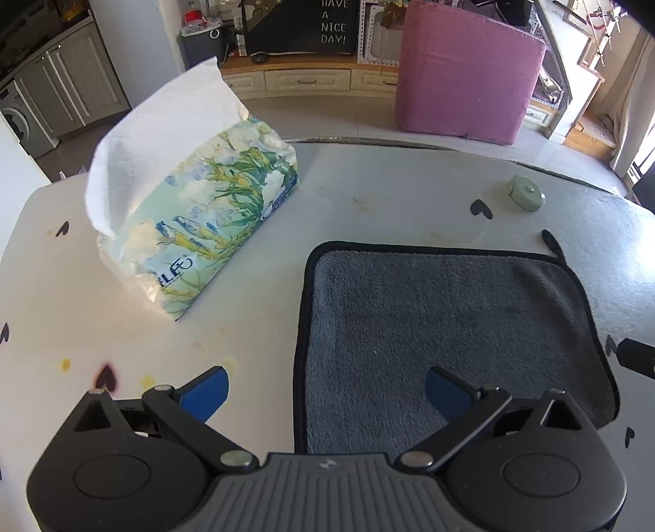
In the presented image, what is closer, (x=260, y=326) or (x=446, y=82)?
(x=260, y=326)

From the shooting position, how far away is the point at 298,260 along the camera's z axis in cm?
26.5

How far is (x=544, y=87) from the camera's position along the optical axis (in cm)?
120.7

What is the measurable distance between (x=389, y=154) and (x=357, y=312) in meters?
0.20

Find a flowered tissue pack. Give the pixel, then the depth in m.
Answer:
[197,228], 0.204 m

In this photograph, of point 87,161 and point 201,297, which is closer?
point 201,297

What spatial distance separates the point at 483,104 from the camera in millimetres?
1216

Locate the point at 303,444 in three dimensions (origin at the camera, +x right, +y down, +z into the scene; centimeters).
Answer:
(-1.4, 9.3, 17.9)

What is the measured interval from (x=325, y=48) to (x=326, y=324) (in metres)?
1.75

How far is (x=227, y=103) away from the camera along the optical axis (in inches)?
8.36

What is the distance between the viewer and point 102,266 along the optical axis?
0.26 m

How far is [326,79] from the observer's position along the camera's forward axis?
4.634 ft

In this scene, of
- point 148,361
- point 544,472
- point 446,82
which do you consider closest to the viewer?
point 544,472

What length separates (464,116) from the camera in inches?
51.27

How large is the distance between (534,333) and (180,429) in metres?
0.28

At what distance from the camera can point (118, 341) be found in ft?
0.76

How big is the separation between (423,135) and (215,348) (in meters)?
1.62

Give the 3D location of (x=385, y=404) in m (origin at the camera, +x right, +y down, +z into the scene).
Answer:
(0.042, 0.075, 0.203)

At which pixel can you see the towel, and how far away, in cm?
(442, 327), 23.4 cm
